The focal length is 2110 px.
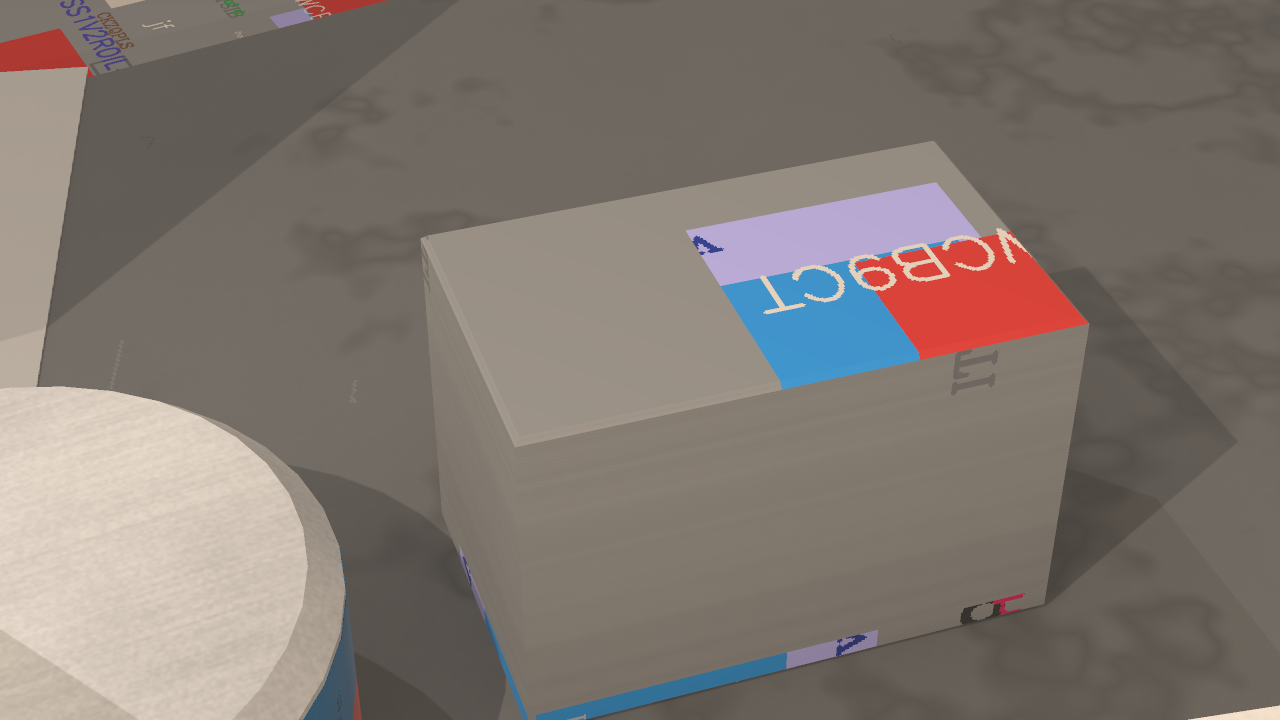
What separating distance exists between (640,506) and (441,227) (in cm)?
12.3

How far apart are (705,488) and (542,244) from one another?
4.1cm

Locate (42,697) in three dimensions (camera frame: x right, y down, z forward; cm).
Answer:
(-6.6, 3.7, 23.2)

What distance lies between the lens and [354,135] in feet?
1.28

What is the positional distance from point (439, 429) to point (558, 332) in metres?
0.04

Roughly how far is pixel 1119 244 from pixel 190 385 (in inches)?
6.21

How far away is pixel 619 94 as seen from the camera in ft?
1.32

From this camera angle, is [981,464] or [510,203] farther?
[510,203]

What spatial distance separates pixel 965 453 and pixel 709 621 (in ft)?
0.13

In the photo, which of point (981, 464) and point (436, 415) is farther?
point (436, 415)

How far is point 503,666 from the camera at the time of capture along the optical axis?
0.28 meters

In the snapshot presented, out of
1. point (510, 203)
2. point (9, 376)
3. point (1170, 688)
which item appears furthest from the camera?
point (510, 203)

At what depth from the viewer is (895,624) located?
28.5 centimetres

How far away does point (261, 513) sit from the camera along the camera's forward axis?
0.838 ft

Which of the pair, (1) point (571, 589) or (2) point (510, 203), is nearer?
(1) point (571, 589)

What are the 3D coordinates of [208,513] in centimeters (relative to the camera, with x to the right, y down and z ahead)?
(-5.2, 1.9, 25.6)

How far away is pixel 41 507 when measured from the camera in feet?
0.84

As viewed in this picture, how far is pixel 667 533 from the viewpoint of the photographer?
260 mm

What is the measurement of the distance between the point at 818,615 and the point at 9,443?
10.6cm

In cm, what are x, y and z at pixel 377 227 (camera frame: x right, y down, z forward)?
(-4.6, -2.3, 36.7)

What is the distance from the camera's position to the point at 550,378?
25.3cm

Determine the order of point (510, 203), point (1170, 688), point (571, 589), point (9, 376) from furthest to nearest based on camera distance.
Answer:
1. point (510, 203)
2. point (9, 376)
3. point (1170, 688)
4. point (571, 589)

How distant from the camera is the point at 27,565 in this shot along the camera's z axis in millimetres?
248
